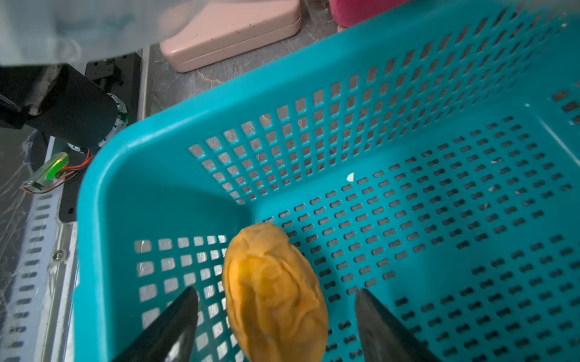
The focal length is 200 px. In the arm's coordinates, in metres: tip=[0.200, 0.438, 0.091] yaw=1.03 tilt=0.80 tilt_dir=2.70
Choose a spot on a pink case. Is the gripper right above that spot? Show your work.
Pink case: at (232, 31)
Where the gripper would land: (285, 289)
Error right in the image: about -0.060 m
Error up in the image: about 0.231 m
Image right, in the arm's axes = (cos(yaw), sin(yaw)) = (cos(1.03), sin(1.03)) = (0.515, 0.857)
Image up, in the arm's axes = (-sin(yaw), cos(yaw)) = (-0.857, 0.515)
Move = error right * image right + error up * image up = -0.060 * (0.515, 0.857) + 0.231 * (-0.857, 0.515) = (-0.229, 0.068) m
Goal = tip + move = (0.200, 0.438) + (-0.229, 0.068) = (-0.029, 0.506) m
Distance to move = sqrt((-0.229)^2 + 0.068^2) = 0.239 m
Lined up (within 0.02 m)? 0.239 >= 0.02, so no
